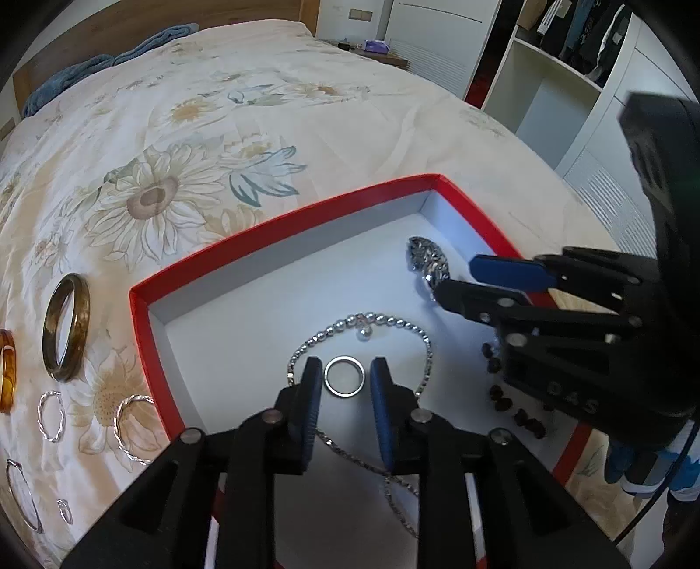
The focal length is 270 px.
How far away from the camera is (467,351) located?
0.495ft

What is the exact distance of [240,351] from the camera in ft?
0.42

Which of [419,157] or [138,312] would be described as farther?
[419,157]

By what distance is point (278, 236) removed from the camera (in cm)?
13.4

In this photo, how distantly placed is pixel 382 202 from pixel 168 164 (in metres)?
0.20

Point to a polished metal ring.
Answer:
(344, 375)

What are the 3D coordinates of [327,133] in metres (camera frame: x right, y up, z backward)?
(-0.019, 0.161, -0.234)

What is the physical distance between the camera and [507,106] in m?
1.03

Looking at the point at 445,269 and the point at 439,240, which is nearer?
the point at 445,269

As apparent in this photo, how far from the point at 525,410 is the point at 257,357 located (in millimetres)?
167

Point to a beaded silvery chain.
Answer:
[385, 318]

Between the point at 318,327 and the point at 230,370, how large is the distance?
5.2cm

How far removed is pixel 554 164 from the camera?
3.676 feet

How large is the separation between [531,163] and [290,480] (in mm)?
446

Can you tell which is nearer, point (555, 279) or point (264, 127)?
point (555, 279)

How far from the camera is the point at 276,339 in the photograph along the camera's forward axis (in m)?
0.14

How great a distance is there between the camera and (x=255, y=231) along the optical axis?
0.12 m

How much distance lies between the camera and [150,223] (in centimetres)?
15.6

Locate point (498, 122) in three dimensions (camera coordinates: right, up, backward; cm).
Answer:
(27.3, 31.1, -35.3)
